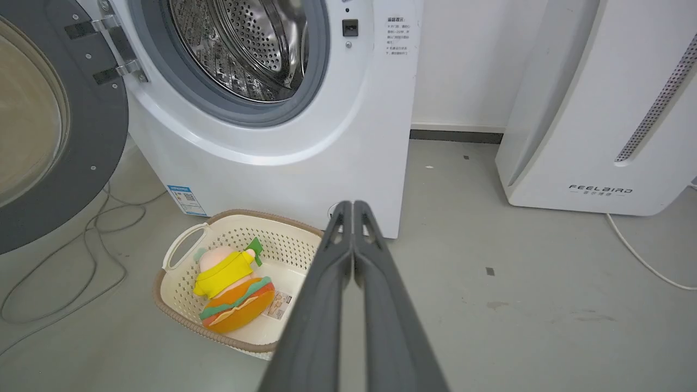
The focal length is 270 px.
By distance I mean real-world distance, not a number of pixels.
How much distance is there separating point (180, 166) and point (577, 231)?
0.992m

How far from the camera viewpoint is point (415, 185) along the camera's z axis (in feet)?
2.763

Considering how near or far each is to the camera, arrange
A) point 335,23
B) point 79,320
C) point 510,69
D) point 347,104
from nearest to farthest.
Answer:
point 335,23 < point 347,104 < point 79,320 < point 510,69

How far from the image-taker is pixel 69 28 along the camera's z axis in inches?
15.11

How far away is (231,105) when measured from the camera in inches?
21.02

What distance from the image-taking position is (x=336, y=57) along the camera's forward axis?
409 mm

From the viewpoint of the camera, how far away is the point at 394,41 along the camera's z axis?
1.184ft

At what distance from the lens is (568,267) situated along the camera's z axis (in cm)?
59.9

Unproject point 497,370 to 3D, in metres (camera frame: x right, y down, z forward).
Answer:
(0.267, 0.315, 0.465)

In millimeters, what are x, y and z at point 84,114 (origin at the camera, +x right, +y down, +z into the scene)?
(-436, -132, 428)

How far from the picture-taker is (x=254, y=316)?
530 mm

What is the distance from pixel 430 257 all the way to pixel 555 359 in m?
0.293

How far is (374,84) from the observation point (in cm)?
40.6

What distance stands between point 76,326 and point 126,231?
28.7cm

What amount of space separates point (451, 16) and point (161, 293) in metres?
0.945

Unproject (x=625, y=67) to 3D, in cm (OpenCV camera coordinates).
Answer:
(48.5, -22.0, 44.1)

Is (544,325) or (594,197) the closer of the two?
(544,325)

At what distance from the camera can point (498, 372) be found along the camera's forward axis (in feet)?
1.520

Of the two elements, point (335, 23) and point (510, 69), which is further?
point (510, 69)

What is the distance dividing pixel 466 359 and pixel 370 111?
0.475 m

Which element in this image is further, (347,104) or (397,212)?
(397,212)

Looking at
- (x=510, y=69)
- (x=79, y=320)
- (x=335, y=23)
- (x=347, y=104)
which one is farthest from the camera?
(x=510, y=69)

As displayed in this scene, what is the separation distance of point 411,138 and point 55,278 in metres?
1.154
